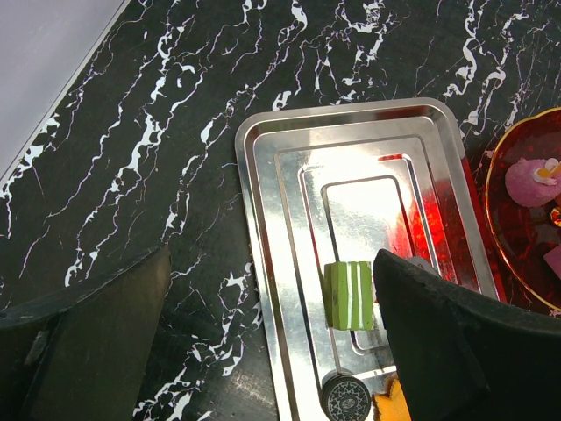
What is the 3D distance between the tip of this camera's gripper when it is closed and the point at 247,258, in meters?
0.20

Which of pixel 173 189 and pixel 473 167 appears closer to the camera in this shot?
pixel 173 189

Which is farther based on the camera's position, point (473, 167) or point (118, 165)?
point (473, 167)

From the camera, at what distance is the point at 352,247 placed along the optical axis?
360mm

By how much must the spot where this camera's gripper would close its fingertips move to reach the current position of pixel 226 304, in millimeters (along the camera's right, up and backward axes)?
(-44, -70, -185)

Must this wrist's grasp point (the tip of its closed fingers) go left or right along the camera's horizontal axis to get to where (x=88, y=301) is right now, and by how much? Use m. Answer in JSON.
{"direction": "left", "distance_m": 0.045}

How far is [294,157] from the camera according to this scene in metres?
0.37

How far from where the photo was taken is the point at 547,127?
0.39 metres

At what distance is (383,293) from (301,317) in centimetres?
21.7

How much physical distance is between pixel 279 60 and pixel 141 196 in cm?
21.6

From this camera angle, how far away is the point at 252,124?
36.7cm

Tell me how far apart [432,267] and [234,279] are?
211 millimetres

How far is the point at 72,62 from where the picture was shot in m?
0.36

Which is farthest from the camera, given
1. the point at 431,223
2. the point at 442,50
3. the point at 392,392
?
the point at 442,50

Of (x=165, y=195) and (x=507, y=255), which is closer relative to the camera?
(x=165, y=195)

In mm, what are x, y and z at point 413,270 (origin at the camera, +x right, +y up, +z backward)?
(47, -19, -115)

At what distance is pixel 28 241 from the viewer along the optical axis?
1.058 ft

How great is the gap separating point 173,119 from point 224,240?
14.1cm

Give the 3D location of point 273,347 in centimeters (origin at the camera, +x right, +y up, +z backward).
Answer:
(0.0, -12.9, -32.8)

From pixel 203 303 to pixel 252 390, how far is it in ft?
0.31

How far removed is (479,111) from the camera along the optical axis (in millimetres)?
415

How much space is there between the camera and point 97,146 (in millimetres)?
348

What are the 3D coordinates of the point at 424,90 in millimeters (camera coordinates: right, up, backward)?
(182, 147, -411)

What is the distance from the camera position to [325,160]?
1.232ft

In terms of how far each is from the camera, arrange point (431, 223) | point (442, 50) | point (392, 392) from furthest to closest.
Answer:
point (442, 50), point (431, 223), point (392, 392)

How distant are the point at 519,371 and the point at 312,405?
30.7 cm

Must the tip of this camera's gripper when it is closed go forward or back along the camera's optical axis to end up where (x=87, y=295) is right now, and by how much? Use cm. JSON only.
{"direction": "back", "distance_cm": 5.9}
